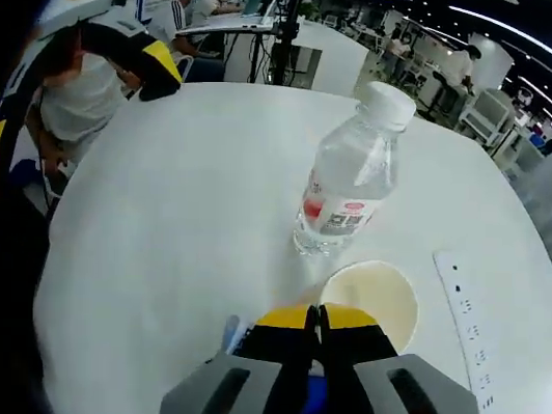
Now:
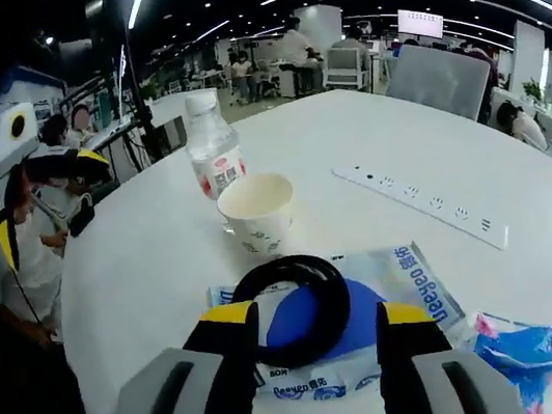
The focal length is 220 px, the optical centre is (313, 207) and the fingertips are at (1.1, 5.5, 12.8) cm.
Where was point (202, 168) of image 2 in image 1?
[327, 193]
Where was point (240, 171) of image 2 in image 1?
[363, 222]
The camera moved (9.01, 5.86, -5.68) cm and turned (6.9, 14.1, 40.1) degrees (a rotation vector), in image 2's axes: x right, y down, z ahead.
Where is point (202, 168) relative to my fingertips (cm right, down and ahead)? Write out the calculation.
Same point in image 1: (327, 193)
Lens distortion: too large to triangulate
Depth by eye ≈ 21.4 cm
Right of the camera ≈ -11.9 cm
Down from the camera ≈ -4.3 cm
From the fingertips = (right, down, depth) - fingertips = (-11.9, -4.3, 21.4) - (1.1, 5.5, 12.8) = (-13.0, -9.8, 8.6) cm
Would closing now pinch that exact spot? no
